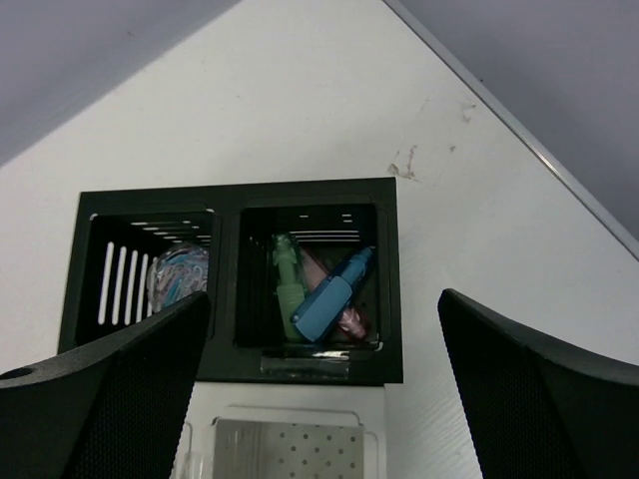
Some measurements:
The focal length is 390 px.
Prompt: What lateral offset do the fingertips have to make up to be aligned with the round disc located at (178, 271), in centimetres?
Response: left 10.4 cm

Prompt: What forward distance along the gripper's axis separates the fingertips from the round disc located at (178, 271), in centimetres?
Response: 8.0 cm

